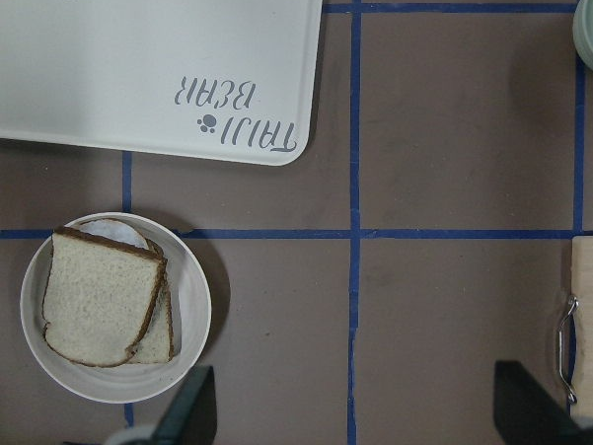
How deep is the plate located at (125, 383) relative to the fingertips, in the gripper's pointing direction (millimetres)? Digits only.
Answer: 313
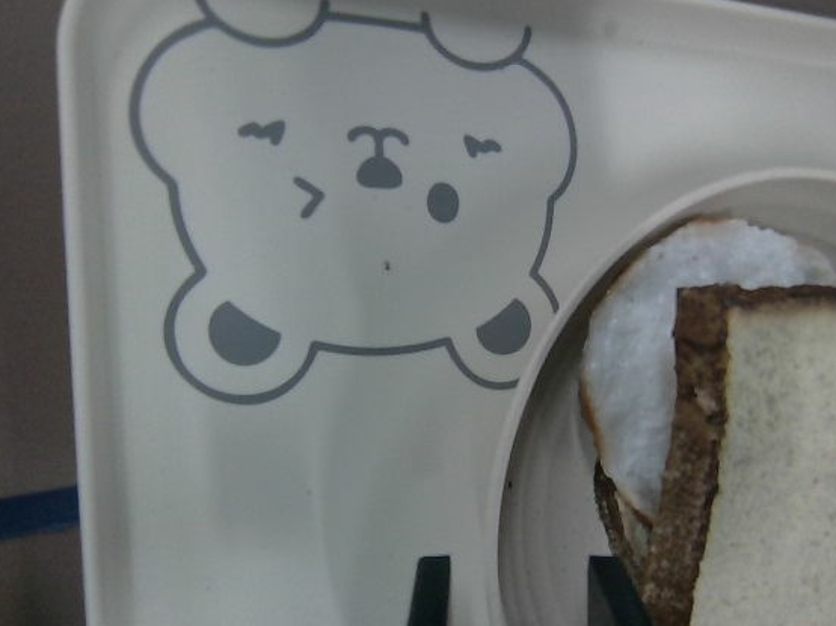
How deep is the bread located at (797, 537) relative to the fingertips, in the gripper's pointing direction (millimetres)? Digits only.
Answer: 29
